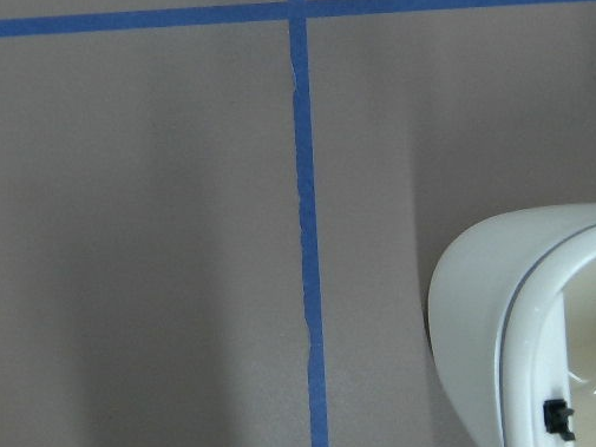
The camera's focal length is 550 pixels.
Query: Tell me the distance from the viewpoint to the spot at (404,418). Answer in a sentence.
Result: Along the camera's viewing axis, the spot at (404,418) is 331mm out.
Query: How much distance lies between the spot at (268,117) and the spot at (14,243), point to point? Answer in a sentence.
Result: The real-world distance between the spot at (268,117) and the spot at (14,243) is approximately 167mm.
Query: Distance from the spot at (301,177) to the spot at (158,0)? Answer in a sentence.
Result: The direct distance between the spot at (158,0) and the spot at (301,177) works out to 131mm.
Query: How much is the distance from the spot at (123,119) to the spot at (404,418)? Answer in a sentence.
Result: The actual distance between the spot at (123,119) and the spot at (404,418) is close to 242mm.
